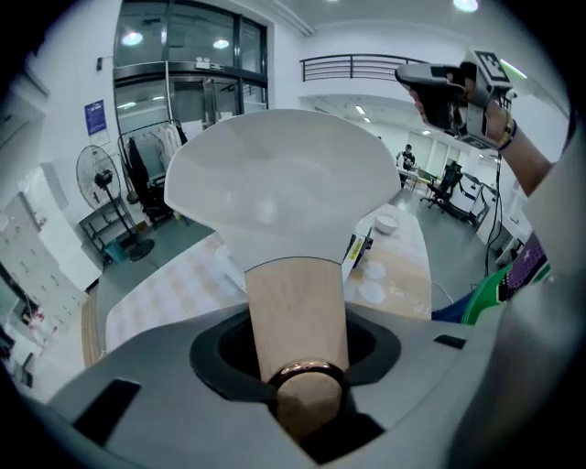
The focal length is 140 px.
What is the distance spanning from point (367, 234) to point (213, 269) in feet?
1.43

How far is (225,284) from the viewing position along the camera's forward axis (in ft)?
1.04

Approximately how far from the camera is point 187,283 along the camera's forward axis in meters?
0.31

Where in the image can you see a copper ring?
(308, 367)

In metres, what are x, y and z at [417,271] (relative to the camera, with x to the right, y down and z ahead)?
(0.389, 0.119, 0.338)

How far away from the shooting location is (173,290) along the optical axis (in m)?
0.28

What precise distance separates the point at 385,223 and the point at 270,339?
20.85 inches

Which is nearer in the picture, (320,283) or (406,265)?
(320,283)

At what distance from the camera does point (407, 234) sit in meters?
0.48

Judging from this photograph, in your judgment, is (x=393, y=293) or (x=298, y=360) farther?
(x=393, y=293)

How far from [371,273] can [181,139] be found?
2839mm

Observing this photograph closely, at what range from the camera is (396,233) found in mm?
489

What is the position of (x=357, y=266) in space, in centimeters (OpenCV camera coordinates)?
(18.7, 9.4, 37.0)

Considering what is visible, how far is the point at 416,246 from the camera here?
1.387 feet

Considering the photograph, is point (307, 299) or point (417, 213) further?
point (417, 213)

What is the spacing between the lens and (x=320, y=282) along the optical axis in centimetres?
13.4

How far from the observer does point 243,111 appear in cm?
269.6

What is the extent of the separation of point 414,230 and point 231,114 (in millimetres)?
4029
